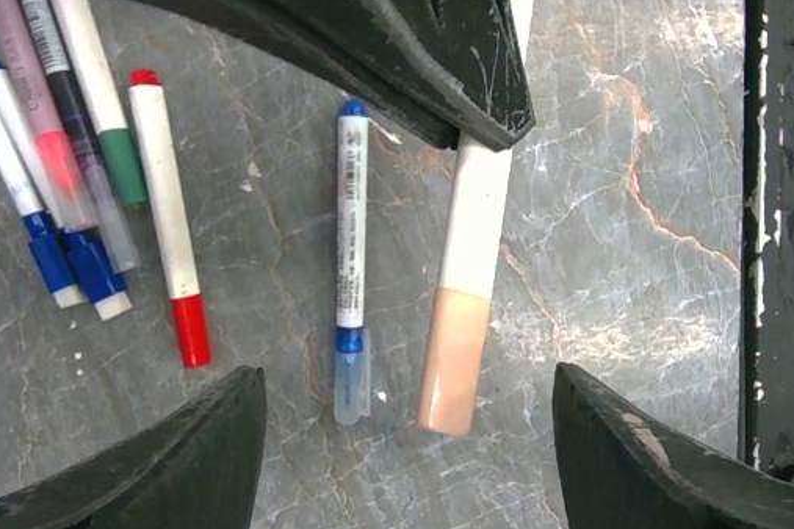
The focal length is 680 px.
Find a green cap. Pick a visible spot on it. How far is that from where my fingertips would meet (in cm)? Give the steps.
Where the fingertips would meet: at (407, 381), depth ≈ 14.9 cm
Green cap: at (116, 138), depth ≈ 27.0 cm
Ahead = object depth - fingertip depth = 27.0 - 14.9 = 12.1 cm
Right of the fingertips ≈ -11.8 cm
Down from the fingertips ≈ -8.2 cm
Straight-line distance = sqrt(ahead^2 + right^2 + down^2) = sqrt(12.1^2 + (-11.8)^2 + (-8.2)^2) = 18.8 cm
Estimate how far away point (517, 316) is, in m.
0.295
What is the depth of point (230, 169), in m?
0.283
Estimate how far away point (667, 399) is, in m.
0.302
